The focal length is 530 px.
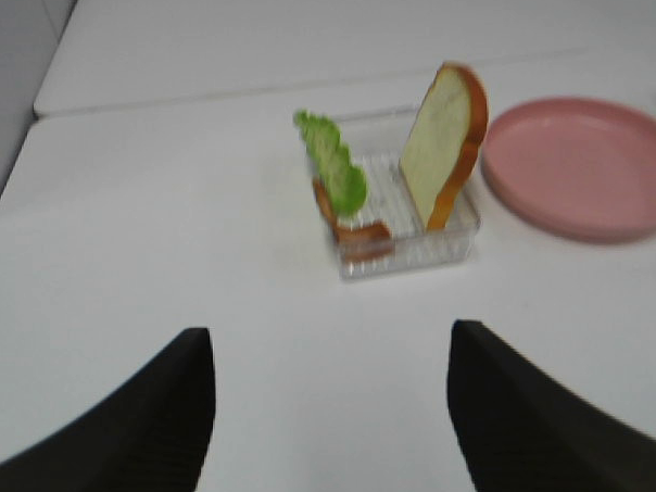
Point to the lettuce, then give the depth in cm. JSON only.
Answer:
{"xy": [337, 168], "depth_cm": 56.6}

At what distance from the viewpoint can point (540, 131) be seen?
2.050 feet

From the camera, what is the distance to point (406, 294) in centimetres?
48.6

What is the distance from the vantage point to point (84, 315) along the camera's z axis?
1.573ft

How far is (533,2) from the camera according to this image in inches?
35.15

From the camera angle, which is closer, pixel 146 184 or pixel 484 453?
pixel 484 453

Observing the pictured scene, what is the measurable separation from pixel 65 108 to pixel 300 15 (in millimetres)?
399

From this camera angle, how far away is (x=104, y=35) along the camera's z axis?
843mm

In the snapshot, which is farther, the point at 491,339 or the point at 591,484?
the point at 491,339

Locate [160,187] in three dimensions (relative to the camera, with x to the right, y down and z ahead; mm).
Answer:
(-186, -65, 593)

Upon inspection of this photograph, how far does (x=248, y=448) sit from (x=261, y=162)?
33.0 cm

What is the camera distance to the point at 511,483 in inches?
3.52

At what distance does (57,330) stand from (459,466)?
34.6 centimetres

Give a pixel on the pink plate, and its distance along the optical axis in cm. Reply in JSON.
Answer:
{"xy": [589, 168], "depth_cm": 58.3}

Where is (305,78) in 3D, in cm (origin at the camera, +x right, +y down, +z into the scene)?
(-3.1, -23.3, 73.7)

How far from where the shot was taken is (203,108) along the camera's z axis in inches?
27.48

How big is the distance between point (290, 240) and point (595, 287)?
11.19 inches

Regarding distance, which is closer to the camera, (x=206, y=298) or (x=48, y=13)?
(x=206, y=298)

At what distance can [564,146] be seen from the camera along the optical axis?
609 millimetres
